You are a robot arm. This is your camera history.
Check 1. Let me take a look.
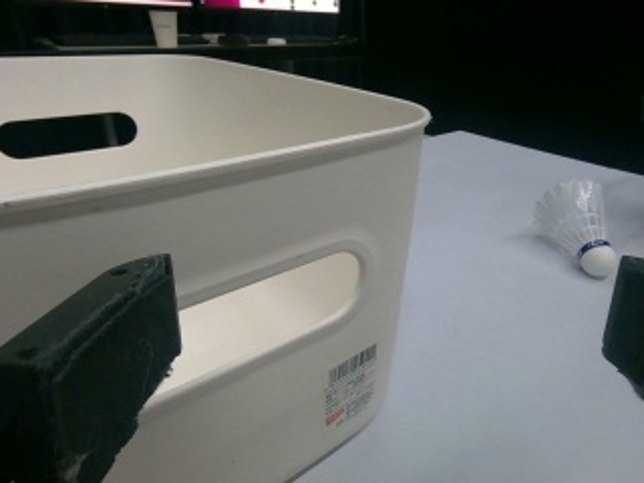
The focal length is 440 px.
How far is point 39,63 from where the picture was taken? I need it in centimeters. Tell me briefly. Depth: 28.4 centimeters.
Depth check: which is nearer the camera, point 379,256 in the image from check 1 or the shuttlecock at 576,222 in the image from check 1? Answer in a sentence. Pretty sure it's point 379,256 in the image from check 1.
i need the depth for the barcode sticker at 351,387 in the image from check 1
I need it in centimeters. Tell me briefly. Roughly 17.8 centimeters.
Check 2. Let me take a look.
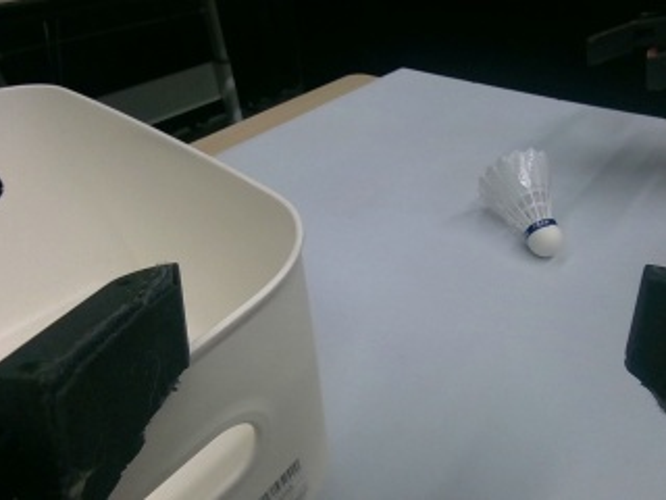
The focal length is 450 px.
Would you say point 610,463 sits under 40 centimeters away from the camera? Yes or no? yes
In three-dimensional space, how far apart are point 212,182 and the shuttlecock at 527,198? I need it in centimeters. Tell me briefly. ~25.0 centimeters
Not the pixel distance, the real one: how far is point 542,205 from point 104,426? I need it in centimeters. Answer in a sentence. The distance is about 33.5 centimeters.
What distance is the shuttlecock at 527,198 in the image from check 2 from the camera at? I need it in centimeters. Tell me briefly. 33.7 centimeters.
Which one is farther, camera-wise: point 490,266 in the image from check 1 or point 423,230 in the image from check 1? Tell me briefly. Point 423,230 in the image from check 1.
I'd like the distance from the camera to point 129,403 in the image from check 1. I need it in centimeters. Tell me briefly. Approximately 7.3 centimeters.
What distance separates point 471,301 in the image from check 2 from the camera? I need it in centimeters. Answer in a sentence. That's 31.1 centimeters.
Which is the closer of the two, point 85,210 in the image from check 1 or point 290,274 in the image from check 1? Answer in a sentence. Point 85,210 in the image from check 1 is nearer the lens.
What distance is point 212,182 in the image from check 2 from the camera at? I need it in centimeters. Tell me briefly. Somewhere near 18.4 centimeters.
